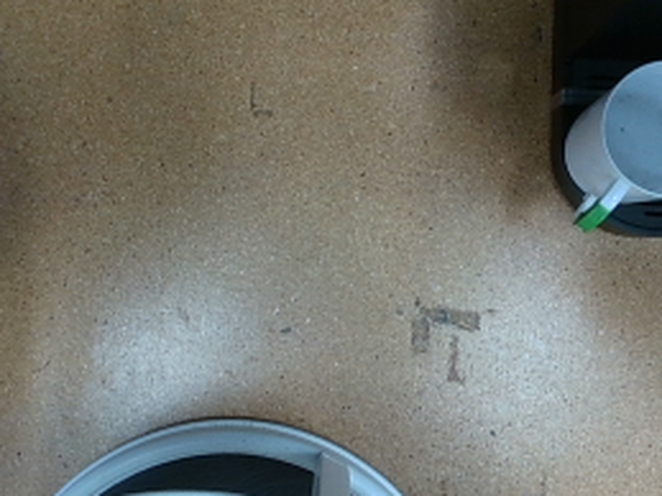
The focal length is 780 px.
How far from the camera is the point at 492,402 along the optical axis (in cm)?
51.4

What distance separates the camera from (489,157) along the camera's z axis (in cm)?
51.7

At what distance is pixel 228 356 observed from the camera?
0.517 m

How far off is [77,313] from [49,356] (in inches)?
1.32

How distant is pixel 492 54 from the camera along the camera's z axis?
0.519 meters

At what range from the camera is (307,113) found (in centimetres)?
52.0

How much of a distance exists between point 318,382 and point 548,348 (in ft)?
0.499

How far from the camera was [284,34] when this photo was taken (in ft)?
1.709

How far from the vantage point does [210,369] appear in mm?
517

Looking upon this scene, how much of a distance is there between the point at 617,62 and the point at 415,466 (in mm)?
287

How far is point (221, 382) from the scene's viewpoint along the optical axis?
51.6 centimetres

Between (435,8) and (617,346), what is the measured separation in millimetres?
252

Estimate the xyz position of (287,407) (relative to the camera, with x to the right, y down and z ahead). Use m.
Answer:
(-0.028, 0.105, 0.515)

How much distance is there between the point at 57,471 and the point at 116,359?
3.19 inches

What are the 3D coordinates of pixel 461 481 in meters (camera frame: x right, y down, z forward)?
(0.085, 0.152, 0.513)

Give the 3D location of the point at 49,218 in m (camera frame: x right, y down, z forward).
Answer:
(-0.186, -0.020, 0.521)

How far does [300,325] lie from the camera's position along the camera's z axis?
517 mm

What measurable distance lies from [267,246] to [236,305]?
0.044 m
